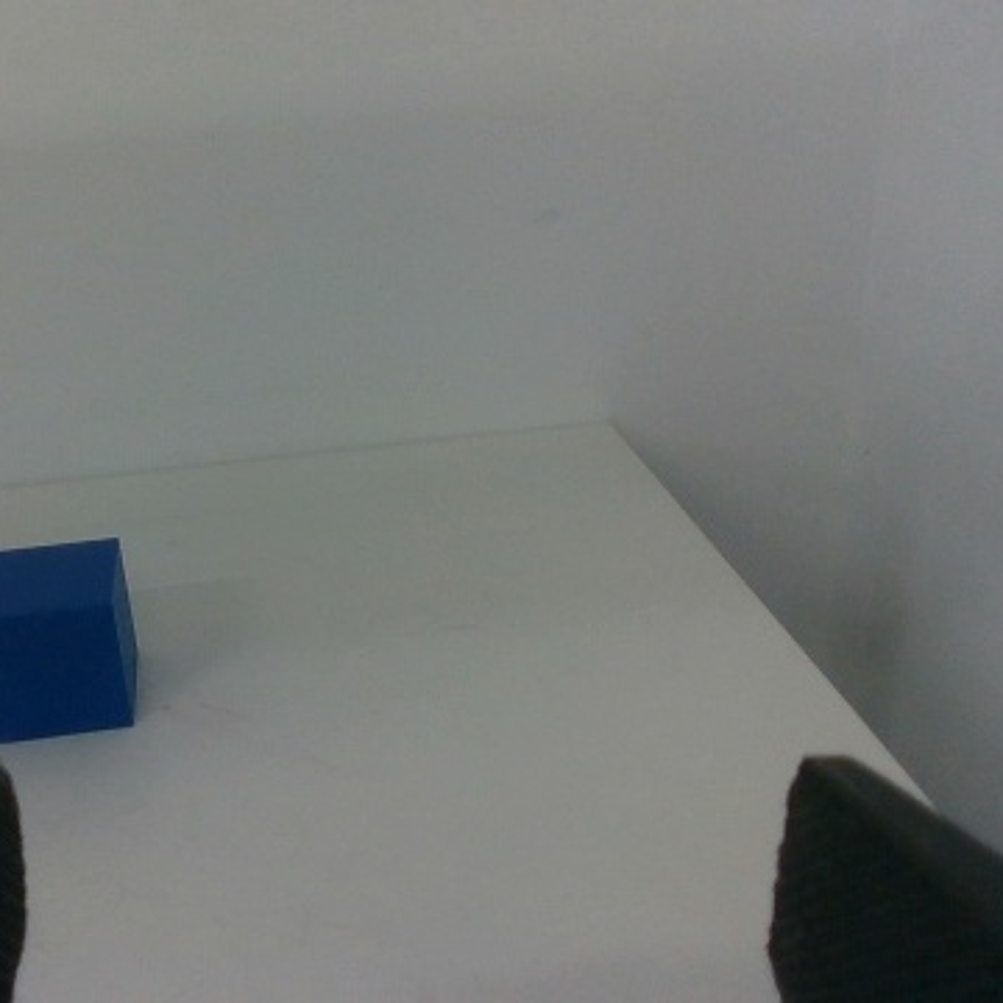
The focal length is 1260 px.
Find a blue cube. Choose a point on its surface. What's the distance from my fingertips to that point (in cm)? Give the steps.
Where the fingertips would meet: at (396, 847), depth ≈ 11.9 cm
Blue cube: at (51, 639), depth ≈ 43.2 cm
Forward = object depth − fingertip depth = 43.2 − 11.9 = 31.3 cm
Right of the fingertips ≈ -9.9 cm
Down from the fingertips ≈ 1.3 cm
Straight-line distance = √(forward² + right² + down²) = √(31.3² + (-9.9)² + 1.3²) = 32.9 cm
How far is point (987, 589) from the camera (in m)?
0.58
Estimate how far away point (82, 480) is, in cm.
66.5
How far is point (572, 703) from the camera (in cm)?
44.6
